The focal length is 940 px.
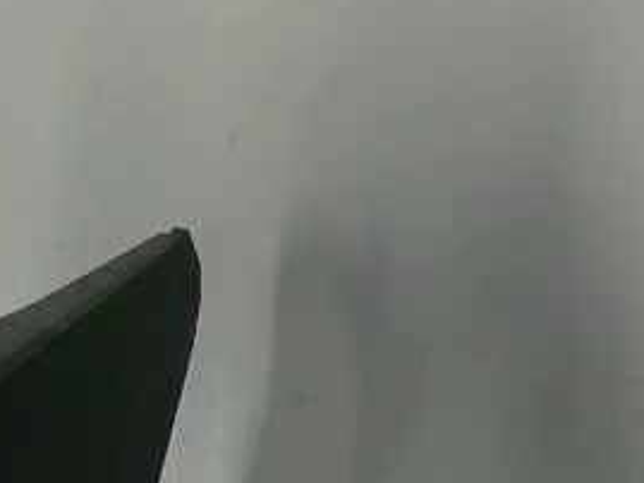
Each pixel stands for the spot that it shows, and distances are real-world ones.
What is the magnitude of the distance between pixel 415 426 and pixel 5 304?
8.1 cm

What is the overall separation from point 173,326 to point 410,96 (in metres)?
0.070

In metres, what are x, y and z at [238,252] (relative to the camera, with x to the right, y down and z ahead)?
(-0.015, 0.002, 0.185)

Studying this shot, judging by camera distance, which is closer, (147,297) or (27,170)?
(147,297)

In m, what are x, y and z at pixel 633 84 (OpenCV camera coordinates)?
(0.062, -0.031, 0.178)

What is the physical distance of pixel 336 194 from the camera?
0.184m

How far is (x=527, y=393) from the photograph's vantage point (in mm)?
171

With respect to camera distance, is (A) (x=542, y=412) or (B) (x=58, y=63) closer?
(A) (x=542, y=412)

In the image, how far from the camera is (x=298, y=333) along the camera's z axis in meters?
0.180

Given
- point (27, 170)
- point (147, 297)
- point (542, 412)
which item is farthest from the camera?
point (27, 170)

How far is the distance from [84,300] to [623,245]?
101 mm

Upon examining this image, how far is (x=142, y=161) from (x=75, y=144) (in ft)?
0.047

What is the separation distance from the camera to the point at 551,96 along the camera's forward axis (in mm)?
181

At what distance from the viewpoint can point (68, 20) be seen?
20.0 centimetres

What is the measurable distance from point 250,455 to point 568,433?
0.058 m

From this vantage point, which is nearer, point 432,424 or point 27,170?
point 432,424

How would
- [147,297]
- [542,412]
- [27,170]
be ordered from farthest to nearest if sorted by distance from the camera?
[27,170] → [542,412] → [147,297]

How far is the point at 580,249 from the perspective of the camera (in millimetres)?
174

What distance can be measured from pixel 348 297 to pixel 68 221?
0.057 metres

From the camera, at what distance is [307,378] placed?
0.178m

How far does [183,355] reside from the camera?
150mm

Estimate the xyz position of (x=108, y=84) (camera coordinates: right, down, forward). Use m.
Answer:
(-0.042, -0.032, 0.196)

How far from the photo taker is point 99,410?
11.8 centimetres
